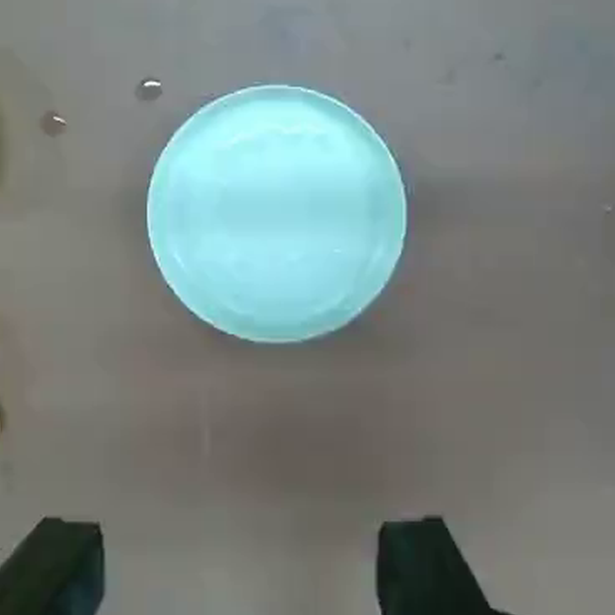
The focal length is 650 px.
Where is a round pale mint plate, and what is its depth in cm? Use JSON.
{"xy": [278, 204], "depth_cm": 47.2}
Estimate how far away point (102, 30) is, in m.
0.43
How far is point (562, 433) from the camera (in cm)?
53.8
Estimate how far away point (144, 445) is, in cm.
54.3
